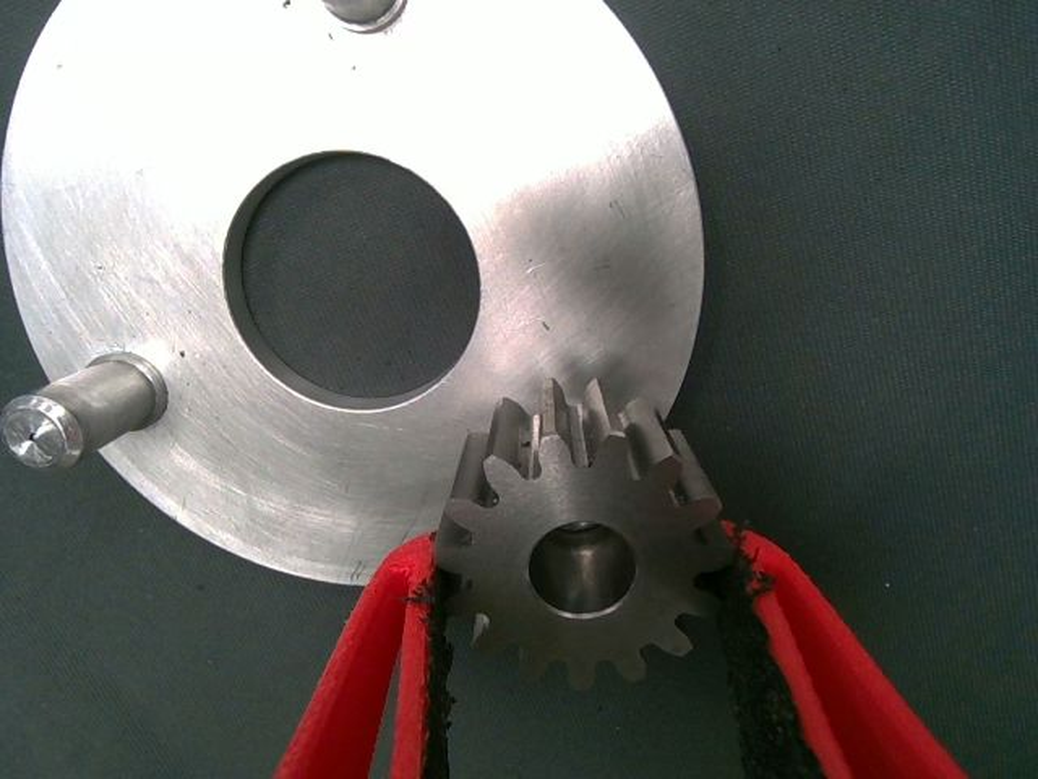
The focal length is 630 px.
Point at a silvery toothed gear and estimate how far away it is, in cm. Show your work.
Pixel: (578, 536)
Endpoints: (531, 674), (637, 400)
Apparent size = sqrt((637 - 531)**2 + (674 - 400)**2) = 294 px
True size ~ 4.4 cm
Depth = focal length * true size / apparent size = 630 * 4.4 / 294 = 9.4 cm
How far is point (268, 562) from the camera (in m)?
0.14
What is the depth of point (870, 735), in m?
0.06
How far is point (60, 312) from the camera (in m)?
0.12
